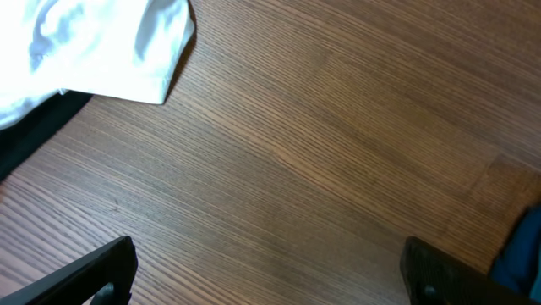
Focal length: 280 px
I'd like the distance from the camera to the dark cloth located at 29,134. Estimated at 225mm.
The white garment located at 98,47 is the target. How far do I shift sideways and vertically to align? Jog 125mm left and 54mm up.
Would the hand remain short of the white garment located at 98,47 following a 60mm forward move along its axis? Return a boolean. true
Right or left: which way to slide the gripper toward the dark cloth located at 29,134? It's left for the dark cloth located at 29,134.
